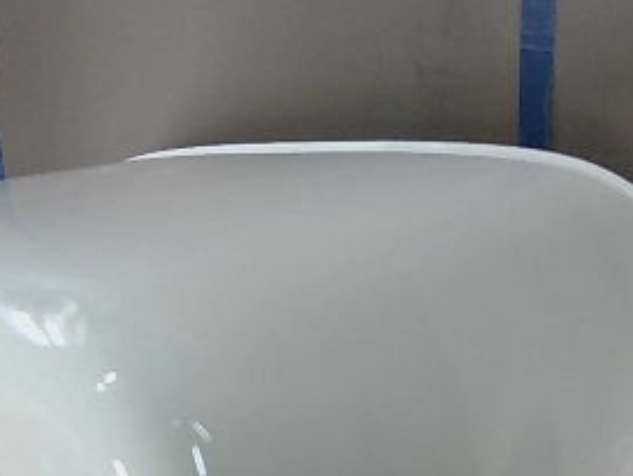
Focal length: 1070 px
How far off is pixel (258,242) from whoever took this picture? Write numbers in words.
eighteen centimetres
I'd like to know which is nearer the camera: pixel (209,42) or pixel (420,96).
pixel (420,96)
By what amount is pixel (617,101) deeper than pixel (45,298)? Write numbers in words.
ten centimetres
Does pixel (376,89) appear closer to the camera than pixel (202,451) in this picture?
no
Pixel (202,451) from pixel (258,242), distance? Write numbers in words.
four centimetres
